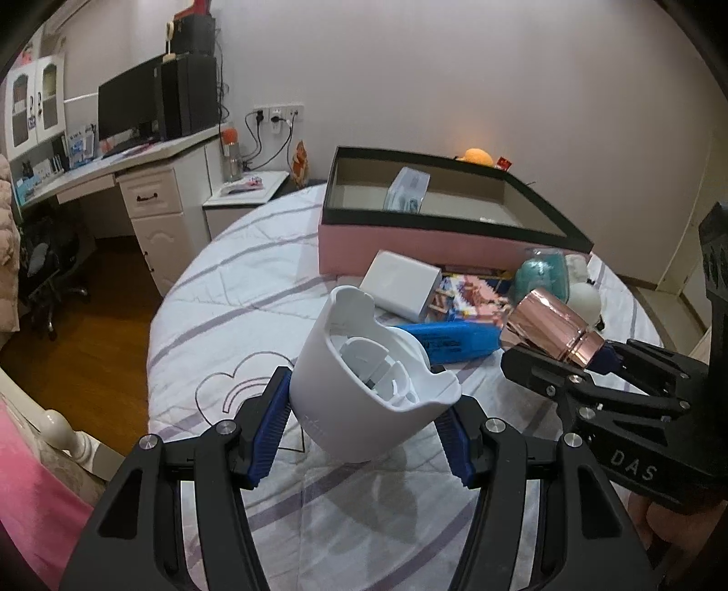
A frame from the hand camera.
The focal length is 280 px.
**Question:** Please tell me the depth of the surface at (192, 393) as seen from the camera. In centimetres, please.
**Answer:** It's roughly 13.9 centimetres from the lens.

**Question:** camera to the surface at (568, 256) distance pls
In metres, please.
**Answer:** Depth: 0.209 metres.

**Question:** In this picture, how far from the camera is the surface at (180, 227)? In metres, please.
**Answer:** It's about 0.905 metres away.

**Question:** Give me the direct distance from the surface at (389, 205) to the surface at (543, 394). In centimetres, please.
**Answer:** approx 18.4 centimetres

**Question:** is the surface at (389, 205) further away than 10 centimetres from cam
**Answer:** yes

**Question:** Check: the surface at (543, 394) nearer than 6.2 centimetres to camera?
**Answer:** no

